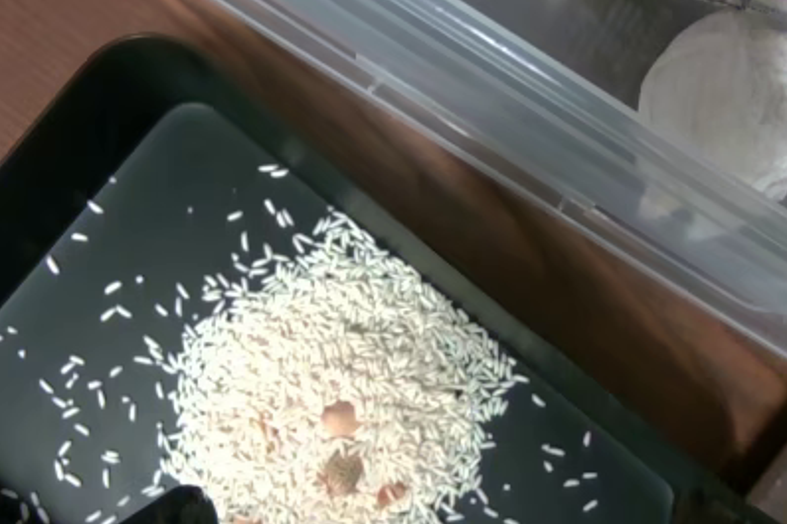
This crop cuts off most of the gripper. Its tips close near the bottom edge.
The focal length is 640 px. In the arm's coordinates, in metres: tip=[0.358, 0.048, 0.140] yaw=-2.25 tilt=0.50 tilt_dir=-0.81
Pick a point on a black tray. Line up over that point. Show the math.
Black tray: pixel (151, 123)
Going straight down, the gripper lands at: (410, 397)
Offset right in the picture ~ -0.097 m
Offset up in the picture ~ 0.101 m
Picture right, in the arm's axes = (cos(yaw), sin(yaw)) = (cos(-2.25), sin(-2.25)) = (-0.628, -0.778)
Picture up, in the arm's axes = (-sin(yaw), cos(yaw)) = (0.778, -0.628)
Move = offset right * picture right + offset up * picture up = -0.097 * (-0.628, -0.778) + 0.101 * (0.778, -0.628) = (0.139, 0.012) m
Target = tip + move = (0.358, 0.048) + (0.139, 0.012) = (0.497, 0.060) m
Distance to move = sqrt(0.139**2 + 0.012**2) = 0.140 m
Lined up already (within 0.02 m)? 0.140 >= 0.02, so no
